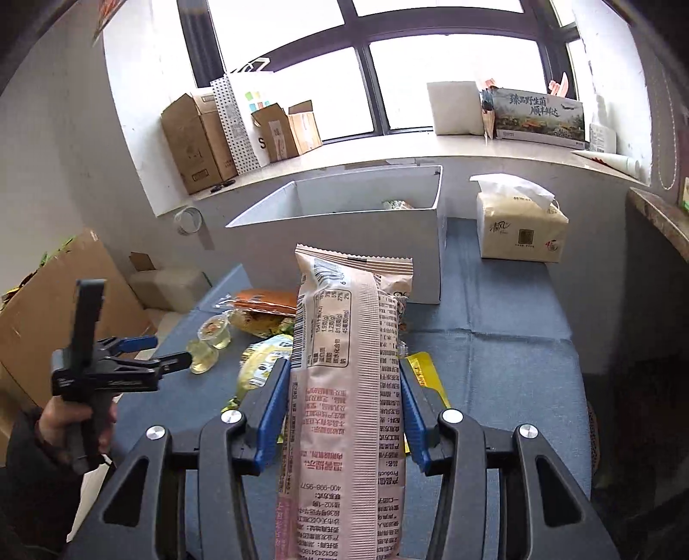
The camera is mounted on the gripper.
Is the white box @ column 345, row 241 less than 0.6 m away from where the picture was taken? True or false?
True.
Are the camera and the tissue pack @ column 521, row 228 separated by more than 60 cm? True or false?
False.
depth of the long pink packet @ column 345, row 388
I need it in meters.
Looks like 0.096 m.
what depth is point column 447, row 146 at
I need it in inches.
Around 18.7 in.
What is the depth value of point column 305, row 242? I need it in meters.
Maybe 0.312 m.
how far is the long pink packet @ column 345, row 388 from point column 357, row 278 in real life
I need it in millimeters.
Roughly 55 mm.
